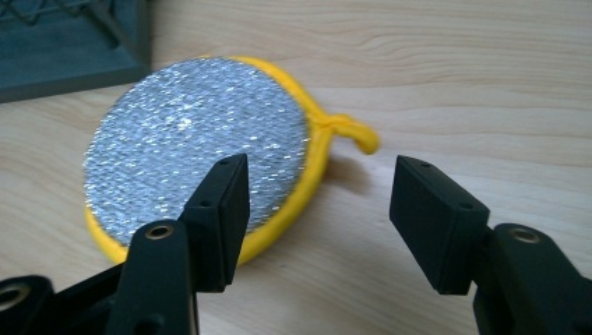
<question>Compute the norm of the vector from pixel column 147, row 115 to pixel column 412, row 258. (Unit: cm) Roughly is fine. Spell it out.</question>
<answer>fourteen centimetres</answer>
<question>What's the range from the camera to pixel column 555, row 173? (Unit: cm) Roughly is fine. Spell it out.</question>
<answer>fourteen centimetres</answer>
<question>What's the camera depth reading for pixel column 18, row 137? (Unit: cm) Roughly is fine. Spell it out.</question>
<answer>twenty centimetres</answer>
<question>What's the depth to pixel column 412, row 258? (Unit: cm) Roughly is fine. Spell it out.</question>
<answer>thirteen centimetres</answer>
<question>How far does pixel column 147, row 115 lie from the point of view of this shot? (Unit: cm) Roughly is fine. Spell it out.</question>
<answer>fifteen centimetres</answer>
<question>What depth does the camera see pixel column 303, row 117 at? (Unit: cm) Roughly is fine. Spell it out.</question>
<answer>fourteen centimetres</answer>
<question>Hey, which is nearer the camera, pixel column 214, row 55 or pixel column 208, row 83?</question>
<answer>pixel column 208, row 83</answer>
